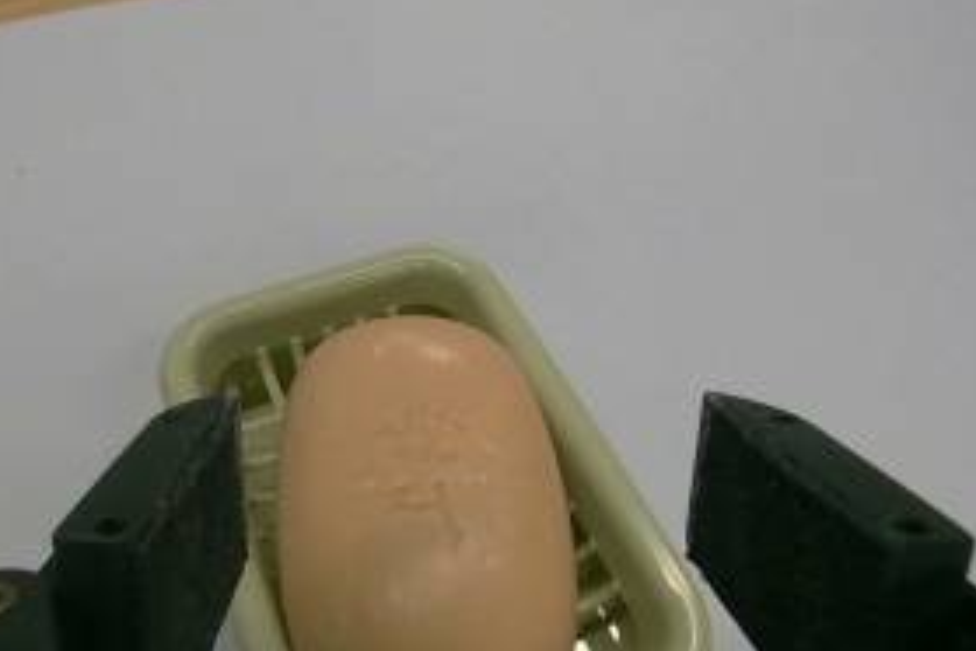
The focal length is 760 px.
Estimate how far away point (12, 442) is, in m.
0.193
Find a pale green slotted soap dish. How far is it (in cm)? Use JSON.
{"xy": [243, 344], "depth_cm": 18.0}
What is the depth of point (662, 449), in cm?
19.6
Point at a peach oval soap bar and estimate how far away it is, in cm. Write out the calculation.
Pixel: (428, 537)
Endpoints: (277, 543), (567, 519)
Apparent size = sqrt((567 - 277)^2 + (543 - 519)^2) = 291 px
True size: about 5.3 cm
Distance = focal length * true size / apparent size = 760 * 5.3 / 291 = 13.8 cm
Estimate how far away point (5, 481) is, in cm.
18.7
